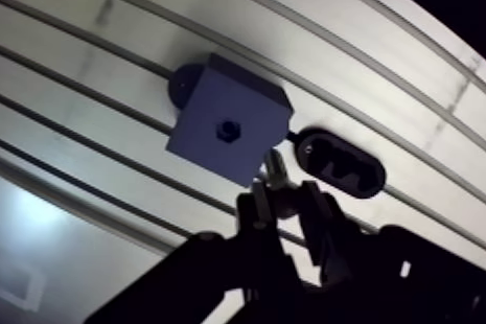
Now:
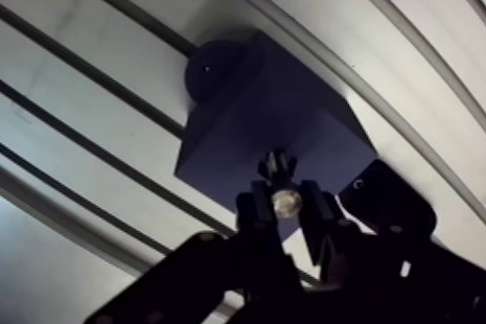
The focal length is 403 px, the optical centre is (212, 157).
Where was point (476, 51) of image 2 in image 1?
[375, 32]
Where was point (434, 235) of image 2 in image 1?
[388, 184]
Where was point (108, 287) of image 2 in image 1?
[139, 270]
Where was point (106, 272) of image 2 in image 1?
[139, 256]
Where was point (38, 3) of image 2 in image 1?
[64, 59]
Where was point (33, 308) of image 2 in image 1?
[82, 304]
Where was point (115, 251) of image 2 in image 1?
[141, 237]
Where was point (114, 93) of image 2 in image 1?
[124, 113]
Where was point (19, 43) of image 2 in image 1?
[54, 88]
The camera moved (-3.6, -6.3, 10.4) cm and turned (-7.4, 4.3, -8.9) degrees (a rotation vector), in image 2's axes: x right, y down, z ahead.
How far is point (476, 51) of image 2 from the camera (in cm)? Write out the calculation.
In image 1: (375, 32)
Lens distortion: too large to triangulate
Depth ≈ 22.4 cm
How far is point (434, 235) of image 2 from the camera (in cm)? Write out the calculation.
In image 1: (388, 184)
Lens distortion: too large to triangulate
Depth ≈ 30.7 cm
